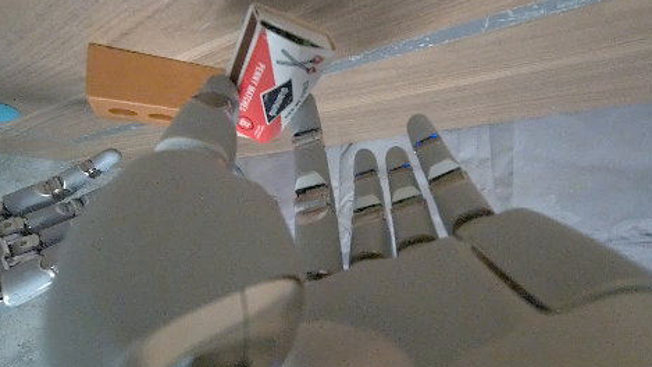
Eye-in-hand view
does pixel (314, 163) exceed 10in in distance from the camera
No

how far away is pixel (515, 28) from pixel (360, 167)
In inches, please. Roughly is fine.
The distance is about 6in.

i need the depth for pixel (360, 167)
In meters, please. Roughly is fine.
Roughly 0.17m.

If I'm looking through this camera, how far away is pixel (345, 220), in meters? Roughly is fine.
I'd estimate 0.53m.

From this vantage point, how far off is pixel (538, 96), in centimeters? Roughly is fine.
It's about 34cm away.

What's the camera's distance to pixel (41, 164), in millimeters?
650mm from the camera.

